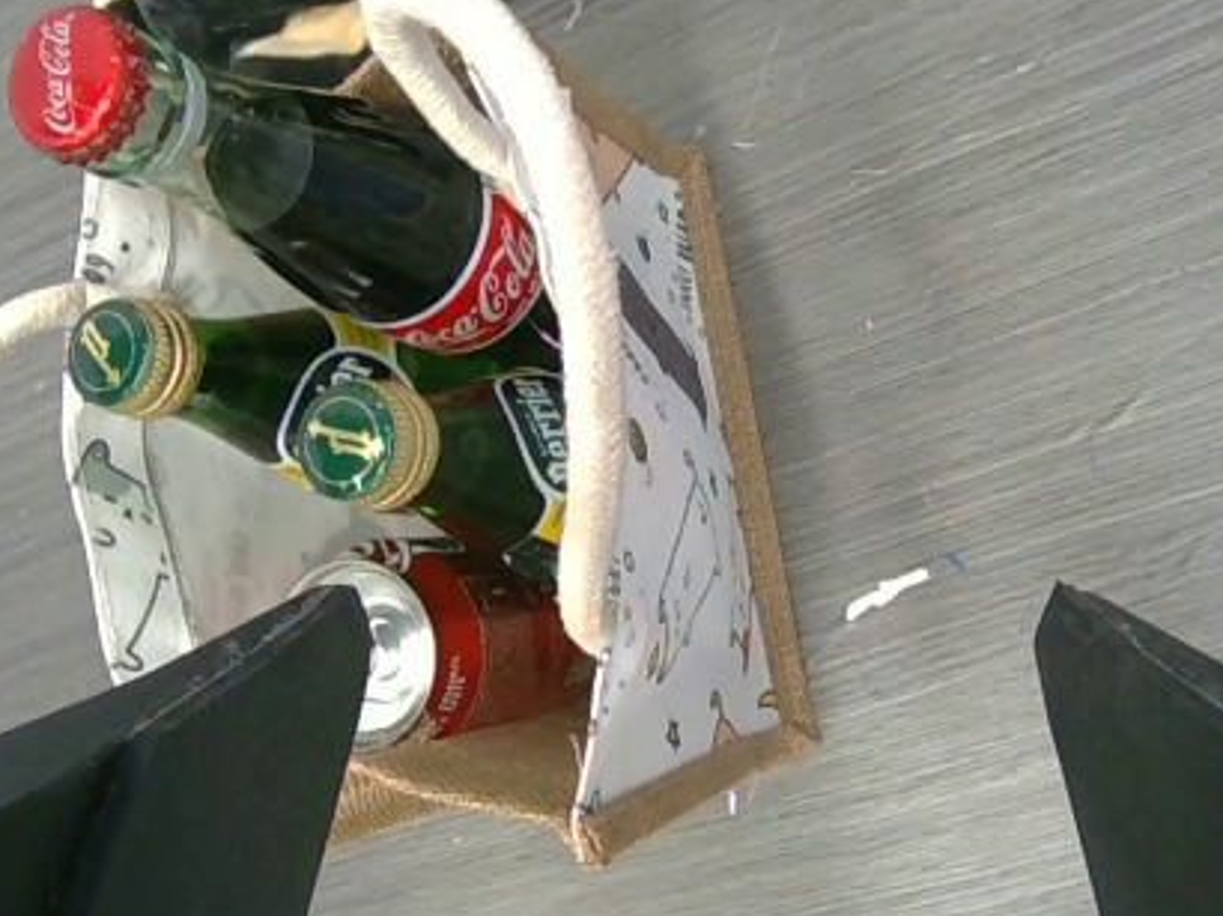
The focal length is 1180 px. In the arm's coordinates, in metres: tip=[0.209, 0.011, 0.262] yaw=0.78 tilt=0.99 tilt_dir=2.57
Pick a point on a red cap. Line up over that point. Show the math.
Red cap: at (79, 76)
Going straight down, the gripper lands at: (948, 583)
Error right in the image ≈ -0.114 m
Error up in the image ≈ 0.088 m
Image right, in the arm's axes = (cos(yaw), sin(yaw)) = (cos(0.78), sin(0.78)) = (0.711, 0.703)
Image up, in the arm's axes = (-sin(yaw), cos(yaw)) = (-0.703, 0.711)
Move = error right * image right + error up * image up = -0.114 * (0.711, 0.703) + 0.088 * (-0.703, 0.711) = (-0.143, -0.018) m
New position = tip + move = (0.209, 0.011) + (-0.143, -0.018) = (0.066, -0.007) m
Distance to move = sqrt((-0.143)^2 + (-0.018)^2) = 0.144 m
Already lined up (within 0.02 m)? 0.144 >= 0.02, so no
